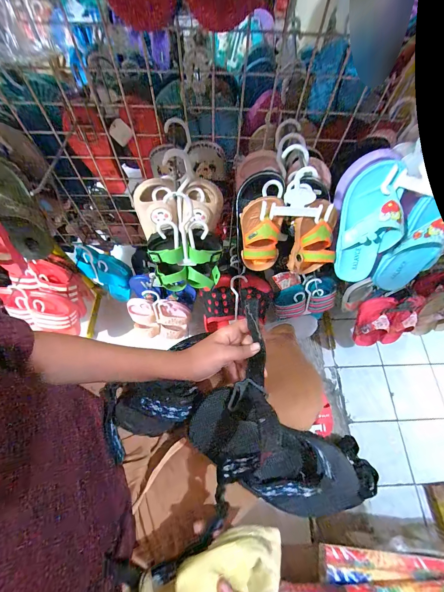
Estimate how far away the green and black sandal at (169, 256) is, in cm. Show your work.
Opposite edges: (157, 233), (177, 291)
Actual size ≈ 12.5 cm
Size in the image = √((177 - 157)² + (291 - 233)²) = 61 px
Focal length ≈ 260 px
Depth = focal length · actual size / size in the image = 260 · 12.5 / 61 = 53.3 cm
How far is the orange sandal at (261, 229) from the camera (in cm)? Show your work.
Opposite edges: (260, 197), (262, 271)
Actual size ≈ 13.0 cm
Size in the image = √((262 - 260)² + (271 - 197)²) = 74 px
Depth = focal length · actual size / size in the image = 260 · 13.0 / 74 = 45.7 cm
